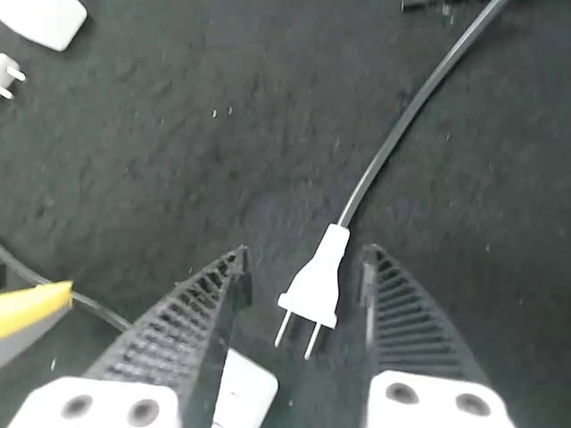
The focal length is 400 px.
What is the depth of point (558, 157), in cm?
16.2
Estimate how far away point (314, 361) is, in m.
0.165
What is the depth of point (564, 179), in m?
0.160
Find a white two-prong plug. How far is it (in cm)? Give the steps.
Pixel: (312, 296)
Edge pixels: (290, 287), (338, 294)
Span in the image = sqrt((338 - 290)^2 + (294 - 287)^2) = 49 px
Real span: about 2.0 cm
Distance = focal length * real span / span in the image = 400 * 2.0 / 49 = 16.3 cm
